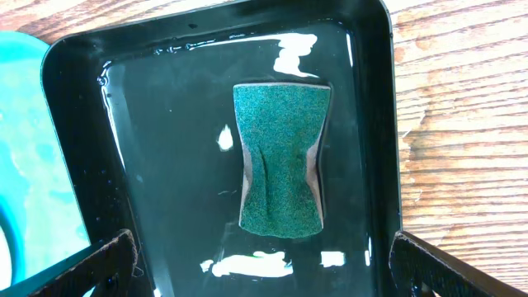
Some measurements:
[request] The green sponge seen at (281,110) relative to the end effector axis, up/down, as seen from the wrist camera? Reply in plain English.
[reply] 0.028 m up in the wrist view.
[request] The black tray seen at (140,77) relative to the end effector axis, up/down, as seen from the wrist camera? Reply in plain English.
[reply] 0.039 m up in the wrist view.
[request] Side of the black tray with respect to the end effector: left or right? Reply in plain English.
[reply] That's left.
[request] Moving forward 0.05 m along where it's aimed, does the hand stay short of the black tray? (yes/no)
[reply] Yes
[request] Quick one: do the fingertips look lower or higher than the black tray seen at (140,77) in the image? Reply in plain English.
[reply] The fingertips are lower in the image.
